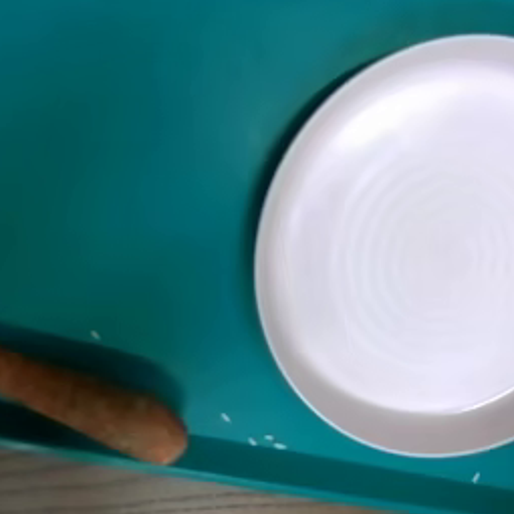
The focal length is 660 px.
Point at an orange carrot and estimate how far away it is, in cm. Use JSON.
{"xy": [115, 416], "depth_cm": 27.3}
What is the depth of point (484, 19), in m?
0.28
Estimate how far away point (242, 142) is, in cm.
27.6
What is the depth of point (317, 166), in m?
0.28
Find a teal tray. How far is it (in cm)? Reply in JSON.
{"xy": [121, 83], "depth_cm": 26.1}
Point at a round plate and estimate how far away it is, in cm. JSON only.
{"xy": [456, 234], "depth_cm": 30.2}
